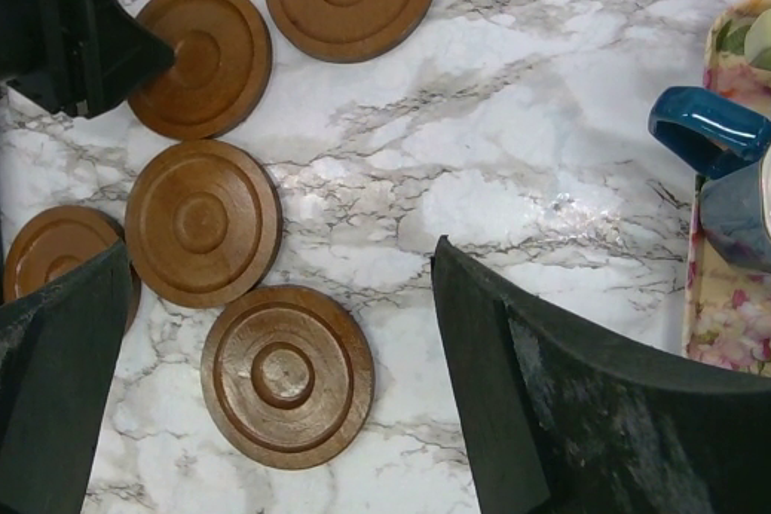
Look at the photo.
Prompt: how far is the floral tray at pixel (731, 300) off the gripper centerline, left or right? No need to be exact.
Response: right 22cm

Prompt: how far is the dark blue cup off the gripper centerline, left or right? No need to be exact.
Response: right 16cm

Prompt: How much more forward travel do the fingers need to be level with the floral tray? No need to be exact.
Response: 6cm

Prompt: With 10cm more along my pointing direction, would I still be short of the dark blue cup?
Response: no

